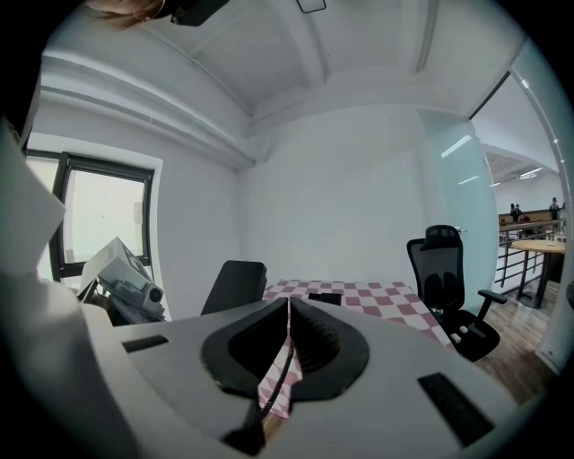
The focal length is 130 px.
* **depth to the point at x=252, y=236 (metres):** 1.73
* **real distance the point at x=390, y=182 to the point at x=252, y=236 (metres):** 1.66
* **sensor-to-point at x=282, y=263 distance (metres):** 1.56
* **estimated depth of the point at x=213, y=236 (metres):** 1.46
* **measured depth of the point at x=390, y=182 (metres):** 1.07
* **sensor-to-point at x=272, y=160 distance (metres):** 1.57
